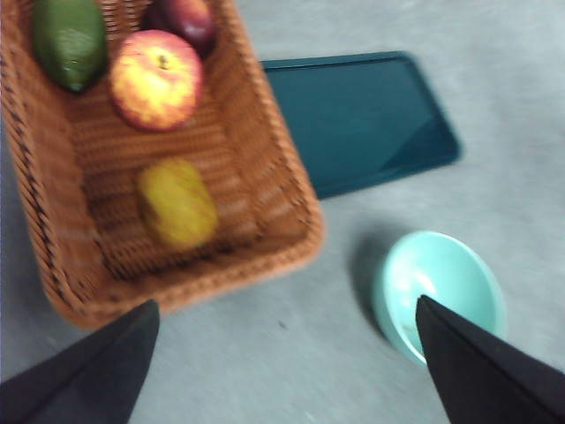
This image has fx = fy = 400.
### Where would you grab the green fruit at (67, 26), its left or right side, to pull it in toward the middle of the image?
right

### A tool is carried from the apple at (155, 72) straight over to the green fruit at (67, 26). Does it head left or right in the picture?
left

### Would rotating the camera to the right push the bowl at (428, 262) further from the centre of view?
no

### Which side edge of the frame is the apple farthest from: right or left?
right

